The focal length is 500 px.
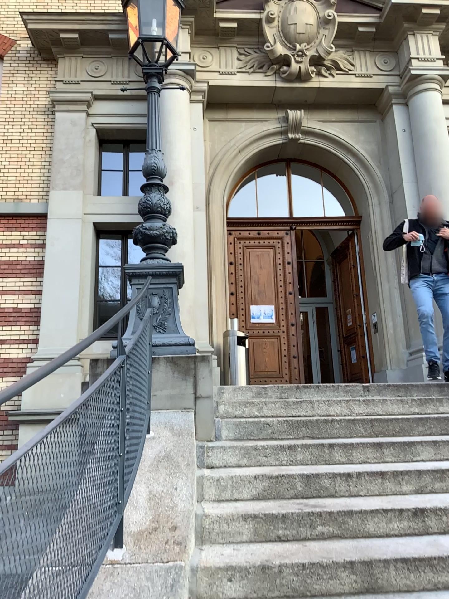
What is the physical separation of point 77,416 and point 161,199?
9.07ft

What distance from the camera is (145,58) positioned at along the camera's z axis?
181 inches

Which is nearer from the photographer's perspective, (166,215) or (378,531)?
(378,531)

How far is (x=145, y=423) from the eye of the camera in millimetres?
2482

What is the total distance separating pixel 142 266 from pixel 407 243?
2.58 metres

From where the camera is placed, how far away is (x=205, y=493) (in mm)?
2650

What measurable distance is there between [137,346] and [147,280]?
154cm

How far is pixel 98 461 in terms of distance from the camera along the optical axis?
1.86 metres

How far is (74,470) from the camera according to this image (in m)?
1.64

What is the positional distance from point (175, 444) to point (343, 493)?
100 cm

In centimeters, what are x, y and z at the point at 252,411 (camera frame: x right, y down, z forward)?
(21, 86, 362)

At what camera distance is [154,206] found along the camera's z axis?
414cm

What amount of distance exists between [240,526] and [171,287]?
2.02 m

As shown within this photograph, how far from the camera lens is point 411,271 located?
15.6ft

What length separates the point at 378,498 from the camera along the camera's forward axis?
8.44 feet

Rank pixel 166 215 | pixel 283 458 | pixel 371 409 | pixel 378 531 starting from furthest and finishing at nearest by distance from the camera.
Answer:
pixel 166 215
pixel 371 409
pixel 283 458
pixel 378 531

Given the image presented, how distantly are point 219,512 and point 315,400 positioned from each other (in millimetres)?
1590

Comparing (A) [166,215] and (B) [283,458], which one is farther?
(A) [166,215]

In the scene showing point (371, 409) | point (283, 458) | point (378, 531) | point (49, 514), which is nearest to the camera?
point (49, 514)

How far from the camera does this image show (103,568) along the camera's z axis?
6.13 feet

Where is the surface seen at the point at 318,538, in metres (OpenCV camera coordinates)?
(0.43, 1.13, 2.28)

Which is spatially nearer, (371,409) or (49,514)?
(49,514)

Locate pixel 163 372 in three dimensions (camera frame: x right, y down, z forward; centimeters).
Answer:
(-42, 56, 352)
